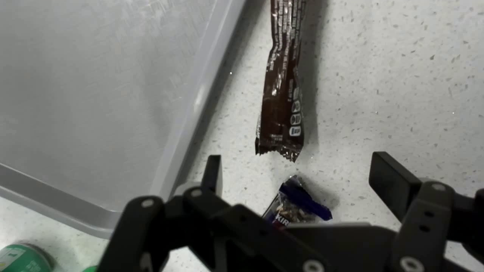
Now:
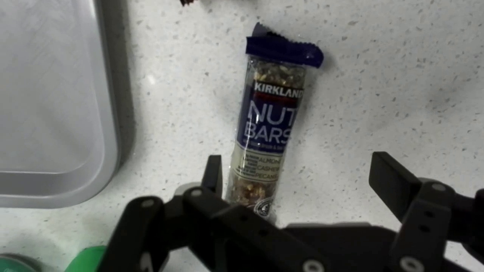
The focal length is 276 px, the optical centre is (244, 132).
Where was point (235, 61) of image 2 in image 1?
[269, 188]
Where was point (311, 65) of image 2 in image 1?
[322, 217]
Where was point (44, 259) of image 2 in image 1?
[60, 260]
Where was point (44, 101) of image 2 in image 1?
[123, 162]
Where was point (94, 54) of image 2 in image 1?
[176, 157]
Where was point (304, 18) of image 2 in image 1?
[329, 182]
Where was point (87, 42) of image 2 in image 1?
[176, 149]
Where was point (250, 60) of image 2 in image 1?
[280, 194]
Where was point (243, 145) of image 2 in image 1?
hidden
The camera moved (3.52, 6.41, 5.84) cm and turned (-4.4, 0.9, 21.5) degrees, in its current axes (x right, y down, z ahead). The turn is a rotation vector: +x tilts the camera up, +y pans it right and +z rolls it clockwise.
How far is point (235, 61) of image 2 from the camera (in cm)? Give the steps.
Match in image 1: (269, 188)
Lens distortion: small
With the camera's turn undone = (269, 188) rotated by (4.4, -0.9, -21.5) degrees = (279, 155)
Parallax in y = 155 − 61 = 94 px
Pixels from centre = 155 − 132 = 23 px
Depth = (focal length × move down − pixels from centre × move ahead) / parallax = (276 × 6.41 − 23 × 5.84) / 94 = (1769.16 − 134.32) / 94 = 1634.84 / 94 = 17.4 cm
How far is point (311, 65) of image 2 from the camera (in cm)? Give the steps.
Match in image 1: (322, 217)
Lens distortion: small
With the camera's turn undone = (322, 217) rotated by (4.4, -0.9, -21.5) degrees = (337, 162)
Parallax in y = 162 − 65 = 97 px
Pixels from centre = 162 − 132 = 30 px
Depth = (focal length × move down − pixels from centre × move ahead) / parallax = (276 × 6.41 − 30 × 5.84) / 97 = (1769.16 − 175.2) / 97 = 1593.96 / 97 = 16.4 cm
